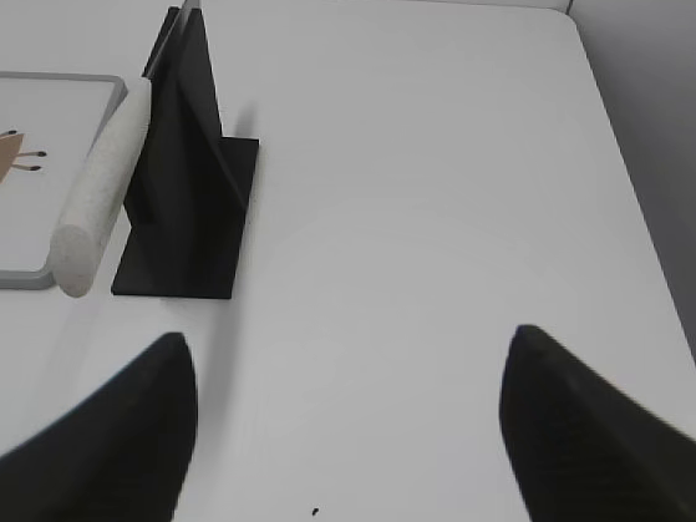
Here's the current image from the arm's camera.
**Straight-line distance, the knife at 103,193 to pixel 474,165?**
Approx. 30.7 cm.

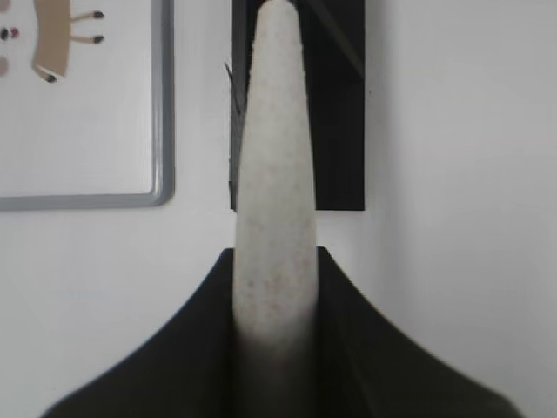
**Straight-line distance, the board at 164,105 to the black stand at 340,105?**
Approx. 10.5 cm.

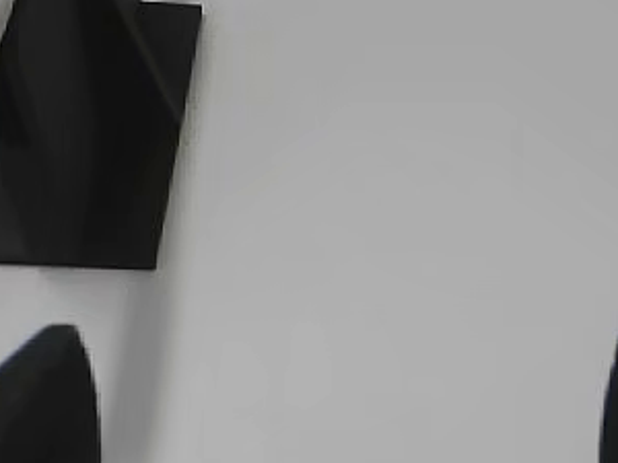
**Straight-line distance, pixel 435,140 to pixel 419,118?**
Approx. 1.5 cm.

